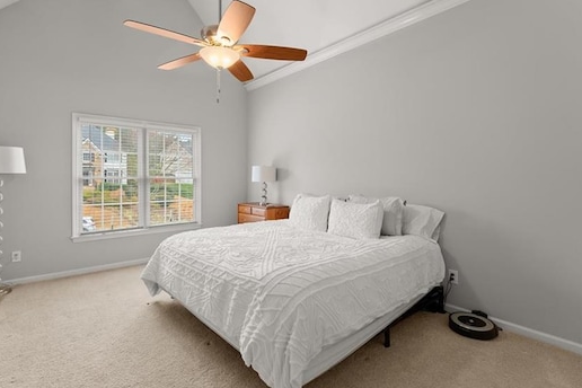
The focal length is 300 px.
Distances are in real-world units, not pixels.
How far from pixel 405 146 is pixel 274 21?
2502mm

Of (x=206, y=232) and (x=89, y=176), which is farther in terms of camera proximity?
(x=89, y=176)

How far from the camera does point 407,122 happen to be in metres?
3.31

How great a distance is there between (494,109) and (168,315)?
343 cm

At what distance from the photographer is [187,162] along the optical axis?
15.7ft

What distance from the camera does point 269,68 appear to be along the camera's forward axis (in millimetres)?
4787

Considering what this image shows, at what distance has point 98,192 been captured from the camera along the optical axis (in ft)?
13.0

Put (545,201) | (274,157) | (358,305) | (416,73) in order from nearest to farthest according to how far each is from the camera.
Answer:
(358,305), (545,201), (416,73), (274,157)

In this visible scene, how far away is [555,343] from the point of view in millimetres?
2525

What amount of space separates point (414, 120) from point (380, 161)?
582 millimetres

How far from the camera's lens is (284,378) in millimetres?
1543

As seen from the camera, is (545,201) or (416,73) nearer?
(545,201)

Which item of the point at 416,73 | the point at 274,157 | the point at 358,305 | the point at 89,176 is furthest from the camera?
the point at 274,157

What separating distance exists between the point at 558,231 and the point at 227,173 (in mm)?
4241

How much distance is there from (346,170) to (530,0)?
2.27 m

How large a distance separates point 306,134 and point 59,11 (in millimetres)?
3473

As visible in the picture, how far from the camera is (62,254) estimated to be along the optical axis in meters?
3.69

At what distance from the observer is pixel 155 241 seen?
176 inches

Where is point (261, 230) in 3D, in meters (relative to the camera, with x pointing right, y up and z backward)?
(-0.33, -0.38, -3.24)

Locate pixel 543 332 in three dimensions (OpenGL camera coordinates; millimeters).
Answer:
(1983, -1083, -2592)

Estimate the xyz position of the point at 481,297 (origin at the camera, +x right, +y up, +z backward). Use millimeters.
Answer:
(1697, -917, -2896)

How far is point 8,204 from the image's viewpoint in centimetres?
329

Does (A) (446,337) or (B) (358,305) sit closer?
(B) (358,305)
